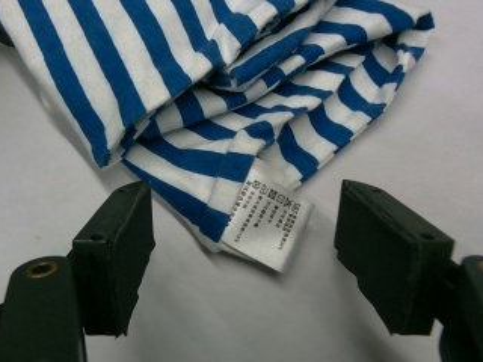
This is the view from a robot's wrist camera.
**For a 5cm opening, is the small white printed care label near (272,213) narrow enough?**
yes

